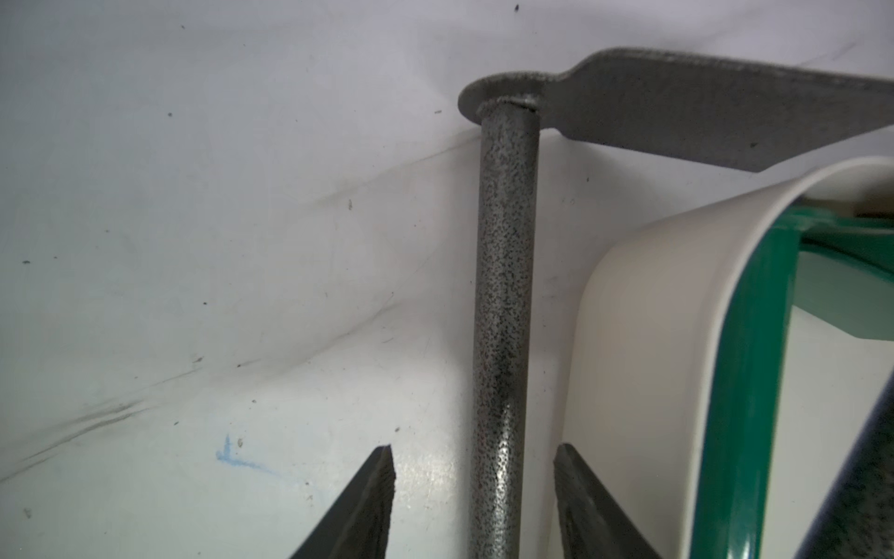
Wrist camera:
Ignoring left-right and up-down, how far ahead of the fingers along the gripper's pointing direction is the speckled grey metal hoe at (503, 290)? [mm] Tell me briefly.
About 39 mm, forward only.

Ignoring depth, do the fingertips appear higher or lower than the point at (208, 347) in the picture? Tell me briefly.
In the picture, the fingertips appear lower than the point at (208, 347).

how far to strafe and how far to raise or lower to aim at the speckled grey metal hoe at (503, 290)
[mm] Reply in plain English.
16 mm to the right and 33 mm up, then it's aligned.

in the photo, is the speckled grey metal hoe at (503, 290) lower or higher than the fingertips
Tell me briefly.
In the photo, the speckled grey metal hoe at (503, 290) appears higher than the fingertips.

